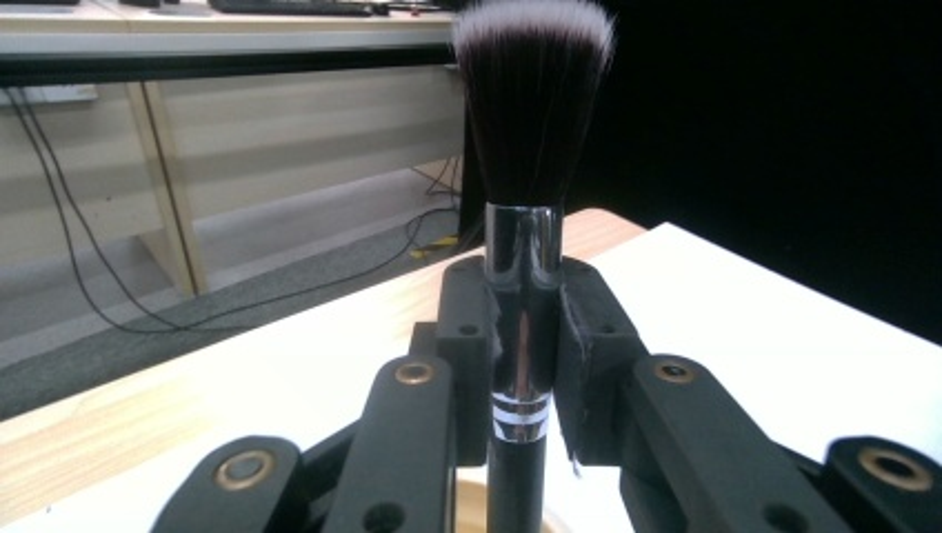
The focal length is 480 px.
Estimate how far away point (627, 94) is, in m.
1.125
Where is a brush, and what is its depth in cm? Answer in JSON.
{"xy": [534, 45], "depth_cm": 7.5}
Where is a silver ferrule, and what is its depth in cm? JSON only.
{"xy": [525, 227], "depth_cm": 8.7}
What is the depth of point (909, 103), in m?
0.721
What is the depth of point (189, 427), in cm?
30.7
